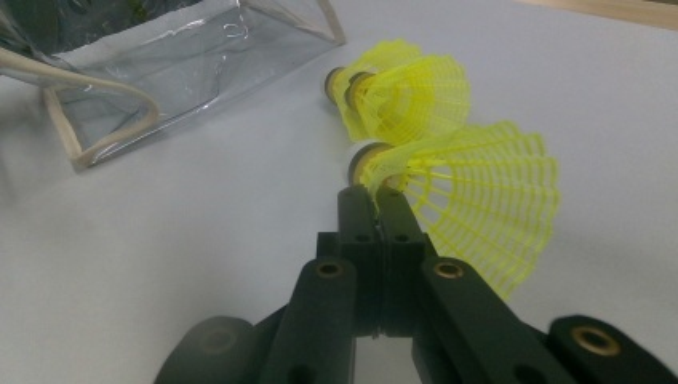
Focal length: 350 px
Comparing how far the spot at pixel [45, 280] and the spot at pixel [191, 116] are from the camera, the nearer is the spot at pixel [45, 280].
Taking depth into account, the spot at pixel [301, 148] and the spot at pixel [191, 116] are 4.3 inches apart.
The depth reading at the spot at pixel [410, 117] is 8.6 inches.
